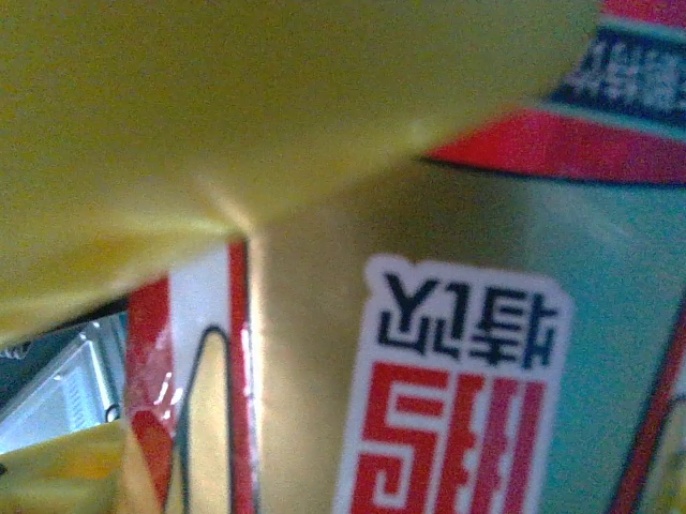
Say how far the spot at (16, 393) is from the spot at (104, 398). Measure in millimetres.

around 220 mm

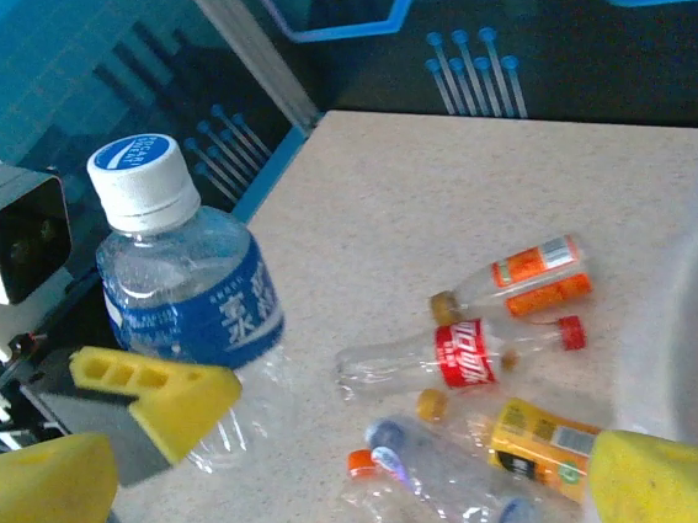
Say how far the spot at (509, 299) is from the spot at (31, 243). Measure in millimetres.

around 386 mm

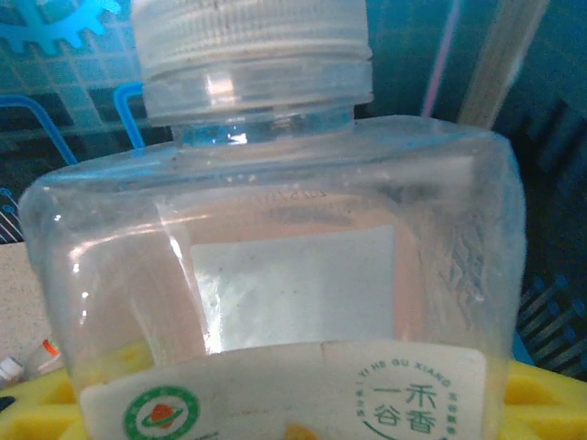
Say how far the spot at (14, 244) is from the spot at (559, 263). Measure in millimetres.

around 924 mm

